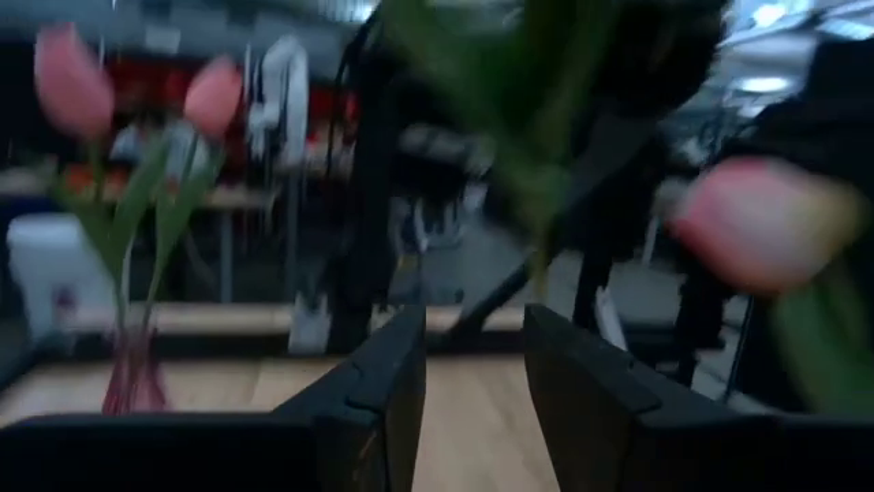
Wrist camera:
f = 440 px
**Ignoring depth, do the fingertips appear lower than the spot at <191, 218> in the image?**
Yes.

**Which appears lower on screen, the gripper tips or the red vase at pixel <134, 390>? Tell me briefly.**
The red vase at pixel <134, 390> is lower in the photo.

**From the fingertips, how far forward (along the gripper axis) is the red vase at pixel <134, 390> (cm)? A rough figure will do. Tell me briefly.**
Looks like 18 centimeters.

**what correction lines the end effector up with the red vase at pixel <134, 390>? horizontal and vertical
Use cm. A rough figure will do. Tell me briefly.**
Jog 24 centimeters to the left and 16 centimeters down.

